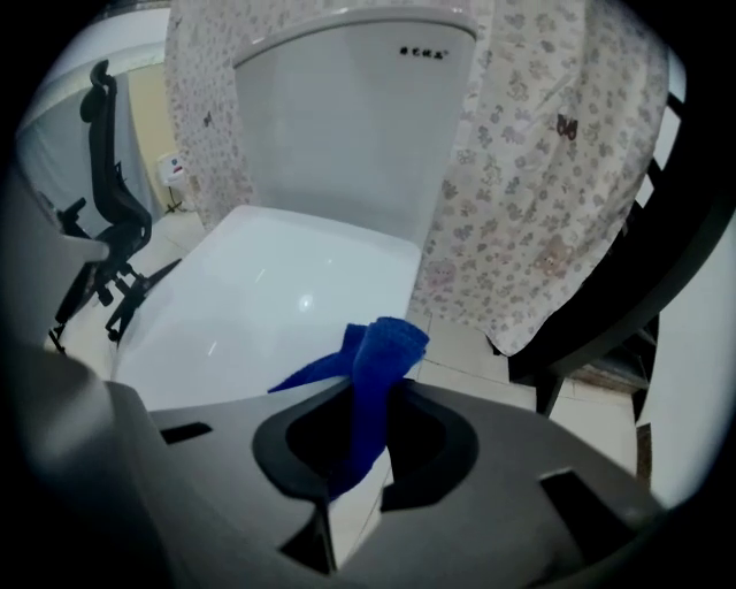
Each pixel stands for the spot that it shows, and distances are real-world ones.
The distance from pixel column 406, row 186 to pixel column 506, row 331 is 691 mm.
The distance from pixel column 217, row 268 to pixel column 230, row 197 is 786 mm.
The distance from pixel column 223, row 307 to pixel column 329, row 303 is 130 mm.
Of pixel column 223, row 307 and pixel column 217, row 268, the lower depth value goes to pixel column 223, row 307.
The camera sees pixel column 406, row 186 at a depth of 208 mm.
Of pixel column 506, row 212 and pixel column 506, row 331, the one with the larger depth is pixel column 506, row 331.
The distance between the camera and pixel column 230, row 197 comes out to 663 mm.
